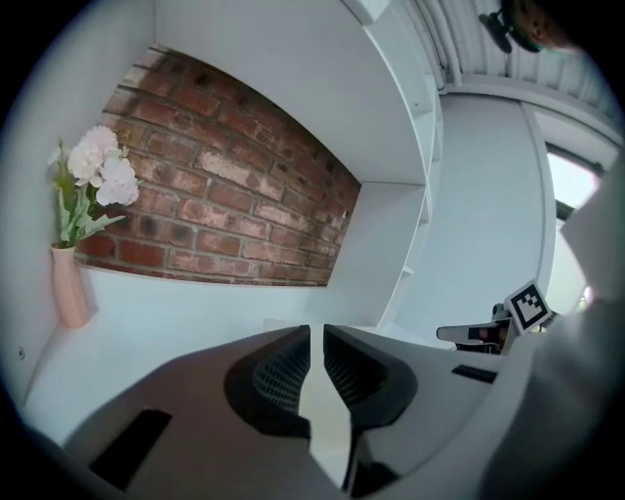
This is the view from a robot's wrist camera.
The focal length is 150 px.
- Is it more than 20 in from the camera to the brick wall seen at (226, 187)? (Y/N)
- N.
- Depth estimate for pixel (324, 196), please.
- Pixel (324, 196) appears at a camera distance of 20.8 in.
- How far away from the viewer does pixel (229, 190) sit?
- The scene depth at pixel (229, 190) is 12.4 in.
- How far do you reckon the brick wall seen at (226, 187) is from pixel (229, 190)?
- The distance separating the brick wall seen at (226, 187) and pixel (229, 190) is roughly 0.5 in.
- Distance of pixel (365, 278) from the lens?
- Seen from the camera, pixel (365, 278) lies at a depth of 17.7 in.
